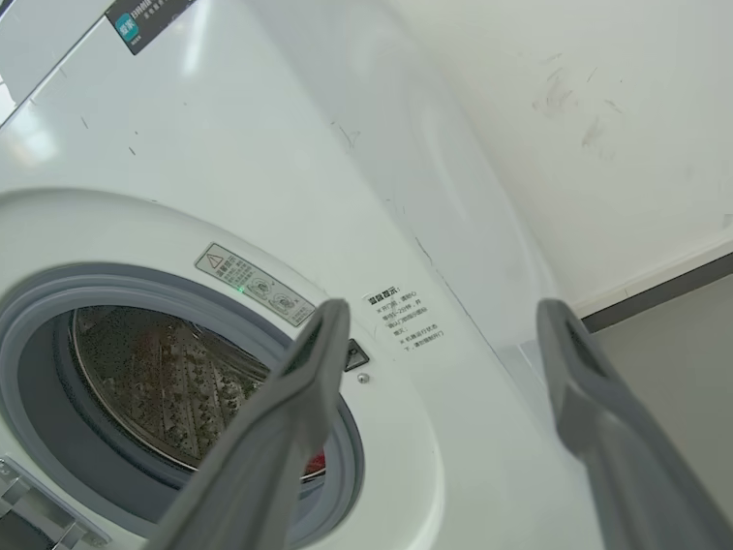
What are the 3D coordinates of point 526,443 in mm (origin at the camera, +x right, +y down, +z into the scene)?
(117, 125, 337)

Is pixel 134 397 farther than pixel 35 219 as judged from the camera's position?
Yes

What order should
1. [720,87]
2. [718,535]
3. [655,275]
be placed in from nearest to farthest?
[718,535] < [720,87] < [655,275]

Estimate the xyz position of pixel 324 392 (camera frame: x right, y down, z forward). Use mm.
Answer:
(-8, 22, 91)

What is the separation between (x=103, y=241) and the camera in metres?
0.357

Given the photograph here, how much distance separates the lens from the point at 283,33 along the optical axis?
26.0 centimetres

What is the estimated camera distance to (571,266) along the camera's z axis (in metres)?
0.910

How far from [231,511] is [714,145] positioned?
938mm

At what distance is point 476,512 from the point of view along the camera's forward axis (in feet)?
1.253

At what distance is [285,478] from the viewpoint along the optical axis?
7.7cm

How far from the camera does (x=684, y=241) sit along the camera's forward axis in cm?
82.3

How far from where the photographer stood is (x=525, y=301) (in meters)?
0.473

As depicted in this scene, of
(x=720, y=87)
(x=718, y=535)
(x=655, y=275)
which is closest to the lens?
(x=718, y=535)

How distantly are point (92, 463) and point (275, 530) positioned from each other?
561 mm

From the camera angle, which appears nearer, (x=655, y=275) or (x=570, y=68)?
(x=570, y=68)

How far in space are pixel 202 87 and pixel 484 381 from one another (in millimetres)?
245

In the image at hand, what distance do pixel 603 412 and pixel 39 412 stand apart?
0.557 m

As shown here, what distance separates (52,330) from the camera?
48.9cm

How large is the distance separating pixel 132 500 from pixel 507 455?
0.416 m

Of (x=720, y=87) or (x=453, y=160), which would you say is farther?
(x=720, y=87)

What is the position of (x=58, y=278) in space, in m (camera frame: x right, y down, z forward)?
(-0.226, 0.003, 0.385)

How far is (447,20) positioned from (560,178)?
1.080 ft

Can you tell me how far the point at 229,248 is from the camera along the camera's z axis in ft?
1.106
